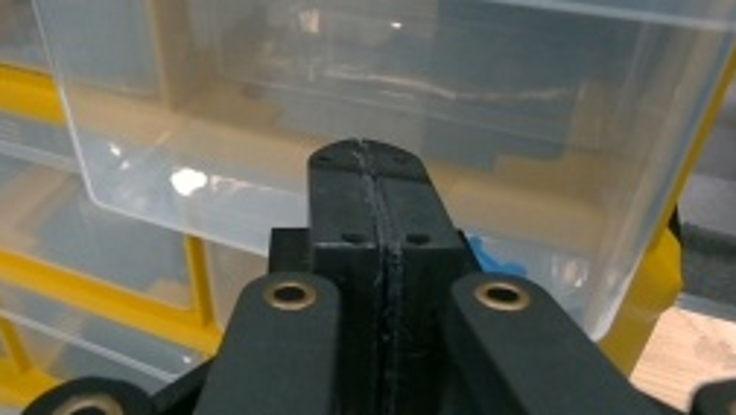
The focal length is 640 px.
The camera is separated from the spot at <150, 258> by 9.0 in.
The Euclidean distance from the spot at <112, 404> to the spot at <27, 384> measures 12.1 in.
The camera is separated from the spot at <319, 284> by 3.0 in.
The depth of the spot at <27, 384> is 12.5 in.
